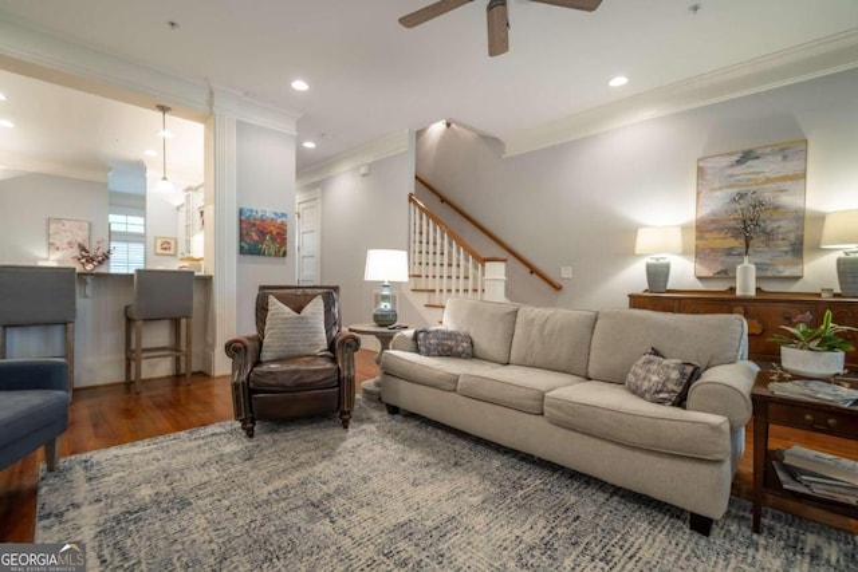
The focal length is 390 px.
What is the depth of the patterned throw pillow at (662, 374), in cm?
184.8
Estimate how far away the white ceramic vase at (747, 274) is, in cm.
303.5
